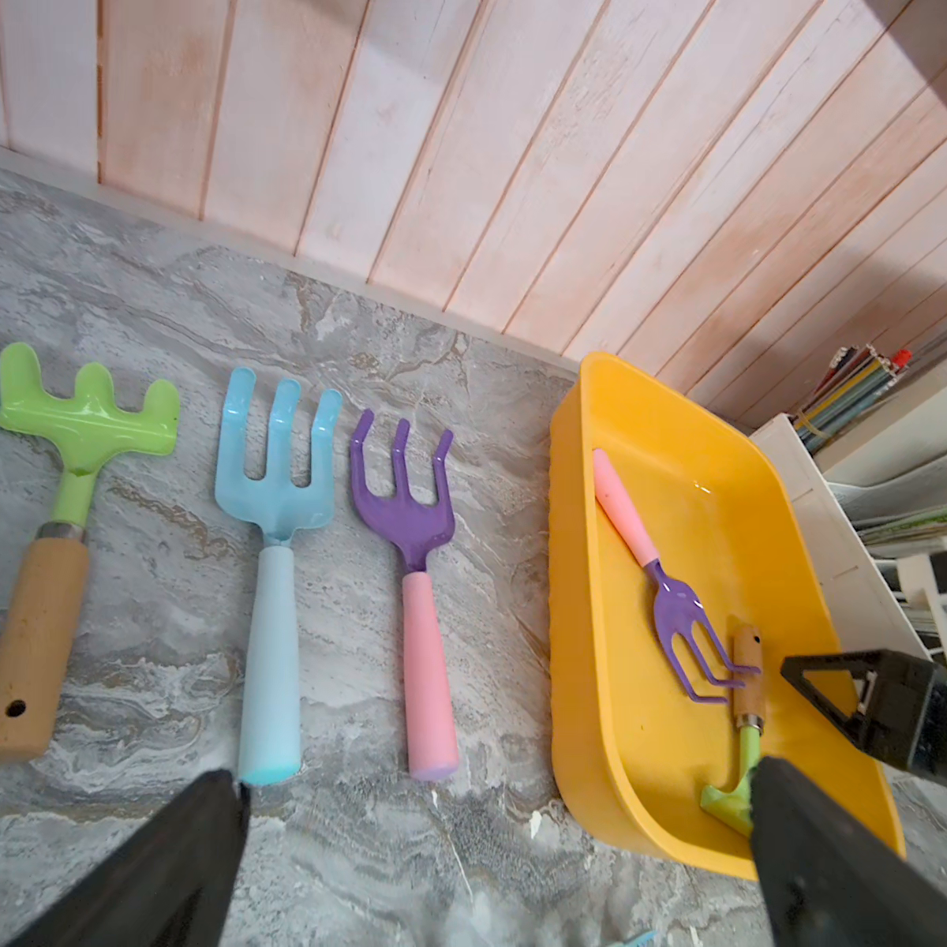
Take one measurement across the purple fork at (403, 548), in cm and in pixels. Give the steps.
Real span ≈ 20.0 cm
Opposite edges: (400, 420), (409, 769)
Span in pixels = √((409 - 400)² + (769 - 420)²) = 349 px
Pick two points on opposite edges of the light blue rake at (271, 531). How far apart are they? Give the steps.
Real span ≈ 20.2 cm
Opposite edges: (252, 783), (283, 381)
Span in pixels = √((283 - 252)² + (783 - 381)²) = 403 px
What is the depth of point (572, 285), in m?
0.52
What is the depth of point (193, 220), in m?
0.39
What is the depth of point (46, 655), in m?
0.20
